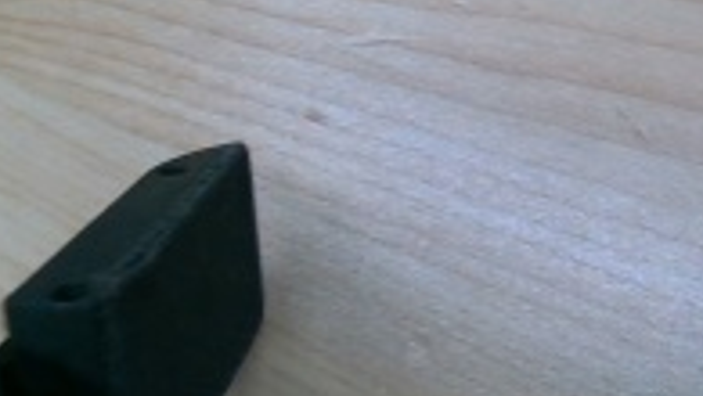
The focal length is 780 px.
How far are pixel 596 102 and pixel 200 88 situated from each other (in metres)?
0.060

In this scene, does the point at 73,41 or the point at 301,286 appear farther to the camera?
the point at 73,41

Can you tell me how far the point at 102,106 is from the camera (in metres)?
0.125

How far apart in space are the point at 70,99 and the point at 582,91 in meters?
0.077

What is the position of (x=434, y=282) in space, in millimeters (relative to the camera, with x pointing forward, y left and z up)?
(104, -11, -11)

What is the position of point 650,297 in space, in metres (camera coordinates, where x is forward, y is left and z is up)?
(0.099, -0.039, -0.013)

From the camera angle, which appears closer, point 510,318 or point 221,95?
point 510,318

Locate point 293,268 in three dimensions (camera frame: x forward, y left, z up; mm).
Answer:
(109, 7, -9)

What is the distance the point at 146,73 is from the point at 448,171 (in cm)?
5.0

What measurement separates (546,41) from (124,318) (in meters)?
0.079

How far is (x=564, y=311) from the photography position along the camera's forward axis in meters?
0.100

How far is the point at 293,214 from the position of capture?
11.2 centimetres

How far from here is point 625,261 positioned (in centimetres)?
10.1

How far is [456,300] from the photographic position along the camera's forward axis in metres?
0.103

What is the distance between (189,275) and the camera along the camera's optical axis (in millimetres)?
76

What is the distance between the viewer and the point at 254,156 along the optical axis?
11.7cm

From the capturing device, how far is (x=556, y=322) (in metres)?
0.100

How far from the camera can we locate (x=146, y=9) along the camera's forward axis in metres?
0.132

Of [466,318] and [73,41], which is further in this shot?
[73,41]

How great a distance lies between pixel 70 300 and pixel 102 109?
6.5 cm
